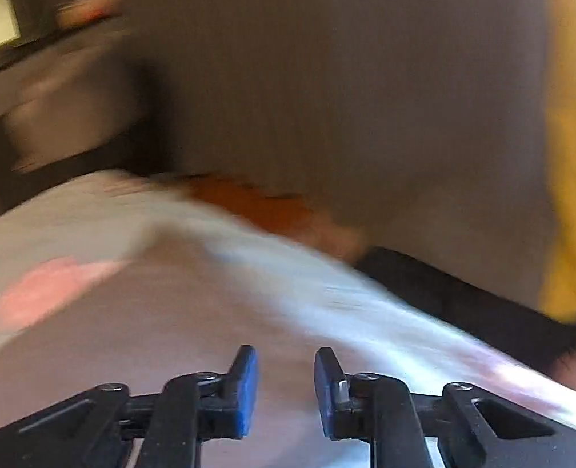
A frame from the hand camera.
Is it more than 260 mm from the camera to the surface at (514,388)? Answer: Nope.
In this image, is the surface at (386,149) over 700 mm away from the camera? Answer: Yep.
The surface at (386,149) from the surface at (148,171), distance? Answer: 1061 mm.
Let me know how far beyond the surface at (153,216) the surface at (148,171) sits along the viewing direction. Answer: 1188 mm.
So how far away from us is the surface at (347,410) in this picture? Answer: 90 mm.
What's the depth to the surface at (158,108)? Answer: 1575 mm.
